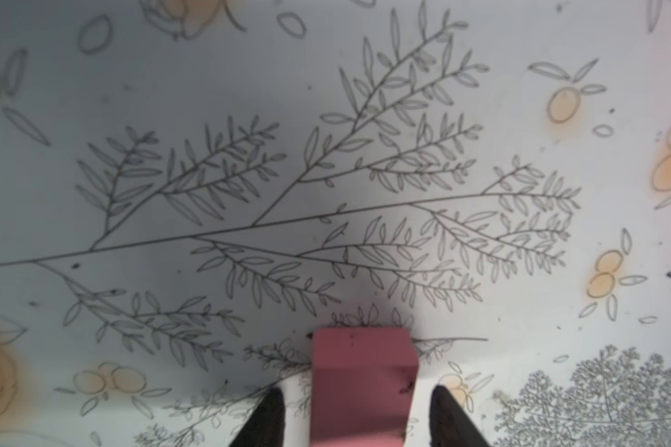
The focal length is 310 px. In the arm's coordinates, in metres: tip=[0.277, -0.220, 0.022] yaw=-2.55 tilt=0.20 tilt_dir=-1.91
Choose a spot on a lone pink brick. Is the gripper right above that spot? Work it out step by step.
Lone pink brick: pixel (358, 427)
Going straight down, the gripper lands at: (353, 400)
Offset right in the picture ≈ 0.000 m
Offset up in the picture ≈ 0.000 m
Picture right, in the arm's axes = (cos(yaw), sin(yaw)) = (cos(-2.55), sin(-2.55)) = (-0.830, -0.558)
Picture up, in the arm's axes = (-sin(yaw), cos(yaw)) = (0.558, -0.830)
Move = offset right × picture right + offset up × picture up = 0.000 × (-0.830, -0.558) + 0.000 × (0.558, -0.830) = (0.000, 0.000) m
Goal = tip + move = (0.277, -0.220) + (0.000, 0.000) = (0.277, -0.220) m
Length of the move = √(0.000² + 0.000²) = 0.000 m
Lined up (within 0.02 m)? 0.000 < 0.02, so yes
